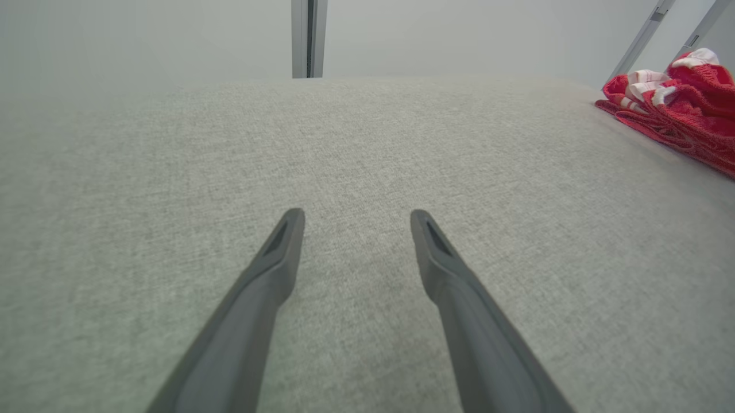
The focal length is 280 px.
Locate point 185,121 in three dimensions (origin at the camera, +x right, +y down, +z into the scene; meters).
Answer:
(-0.116, -0.049, 0.177)

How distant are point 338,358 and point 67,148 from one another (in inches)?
7.13

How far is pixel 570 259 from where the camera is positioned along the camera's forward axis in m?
0.131

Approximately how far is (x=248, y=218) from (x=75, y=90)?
550 mm

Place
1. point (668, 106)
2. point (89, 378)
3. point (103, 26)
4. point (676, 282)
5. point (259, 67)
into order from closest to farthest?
point (89, 378) → point (676, 282) → point (668, 106) → point (103, 26) → point (259, 67)

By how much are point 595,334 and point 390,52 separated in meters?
0.630

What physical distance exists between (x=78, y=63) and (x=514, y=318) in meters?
0.638

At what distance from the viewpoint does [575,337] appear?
104 mm

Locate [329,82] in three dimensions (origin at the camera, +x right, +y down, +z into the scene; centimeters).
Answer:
(-3.4, -10.6, 25.7)

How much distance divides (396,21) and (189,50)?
39.4 cm

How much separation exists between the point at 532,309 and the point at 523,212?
0.058 meters

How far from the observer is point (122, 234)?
0.108 meters

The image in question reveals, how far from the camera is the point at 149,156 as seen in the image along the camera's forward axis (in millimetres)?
145

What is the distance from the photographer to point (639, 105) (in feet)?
0.957

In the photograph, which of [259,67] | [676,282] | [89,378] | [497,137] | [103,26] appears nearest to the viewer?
[89,378]

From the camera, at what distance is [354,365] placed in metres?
0.087

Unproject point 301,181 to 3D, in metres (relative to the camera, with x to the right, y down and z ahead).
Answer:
(-0.033, -0.009, 0.144)

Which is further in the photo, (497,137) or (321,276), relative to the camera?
(497,137)

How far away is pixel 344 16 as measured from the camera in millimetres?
529

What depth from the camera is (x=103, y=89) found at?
17.49 inches

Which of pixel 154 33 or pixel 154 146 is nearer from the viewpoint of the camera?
pixel 154 146

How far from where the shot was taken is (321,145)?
0.563ft

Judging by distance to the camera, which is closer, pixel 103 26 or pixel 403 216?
pixel 403 216
